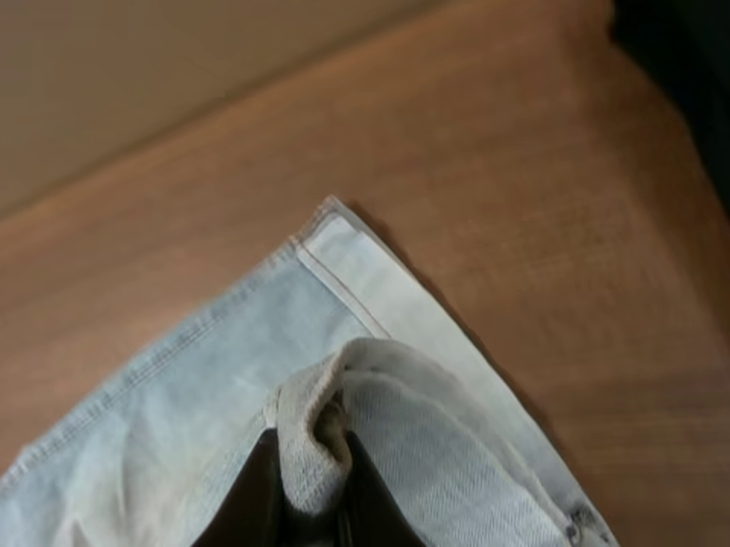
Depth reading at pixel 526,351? About 8.7 inches
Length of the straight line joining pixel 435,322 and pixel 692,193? About 4.6 inches
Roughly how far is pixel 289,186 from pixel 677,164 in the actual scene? About 7.6 inches
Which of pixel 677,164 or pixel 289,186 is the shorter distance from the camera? Pixel 677,164
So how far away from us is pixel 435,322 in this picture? About 9.4 inches
